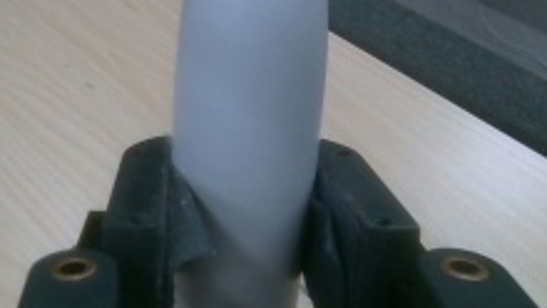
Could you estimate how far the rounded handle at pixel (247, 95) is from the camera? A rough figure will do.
0.08 m
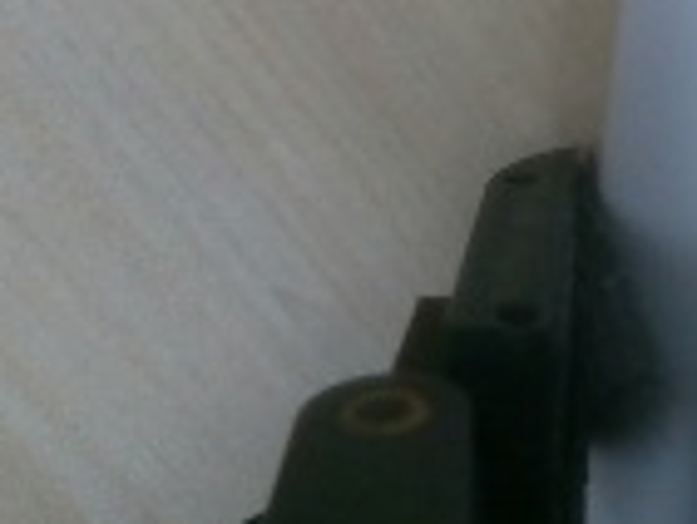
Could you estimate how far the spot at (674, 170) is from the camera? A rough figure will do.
0.08 m
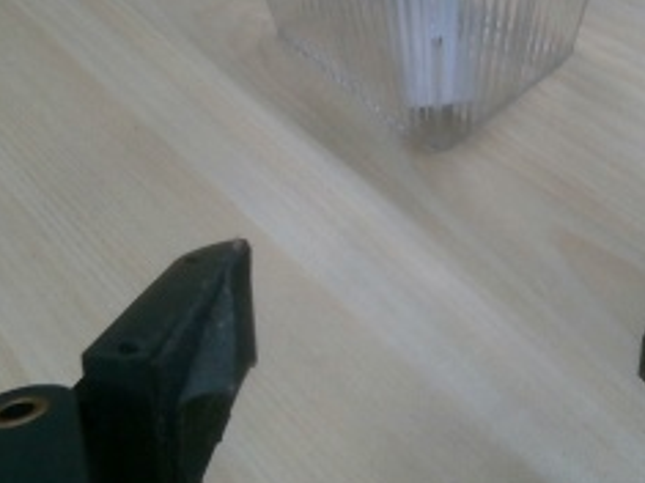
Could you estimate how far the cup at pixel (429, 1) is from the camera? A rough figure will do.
0.15 m
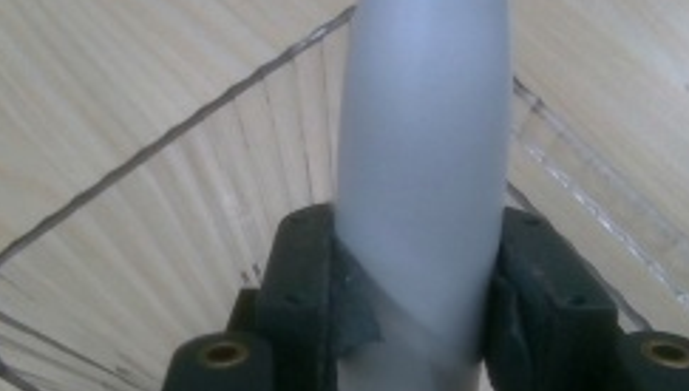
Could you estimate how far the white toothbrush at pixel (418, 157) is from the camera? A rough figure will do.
0.08 m
